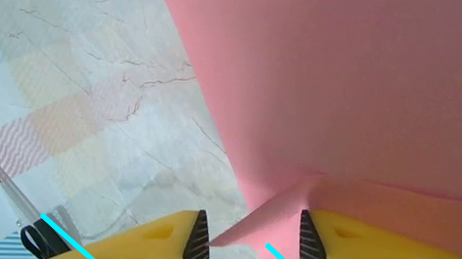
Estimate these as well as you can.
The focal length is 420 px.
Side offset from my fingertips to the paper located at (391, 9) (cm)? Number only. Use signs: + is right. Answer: 1.9
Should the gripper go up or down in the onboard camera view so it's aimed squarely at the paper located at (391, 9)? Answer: up
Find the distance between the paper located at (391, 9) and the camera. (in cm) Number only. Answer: 5.9
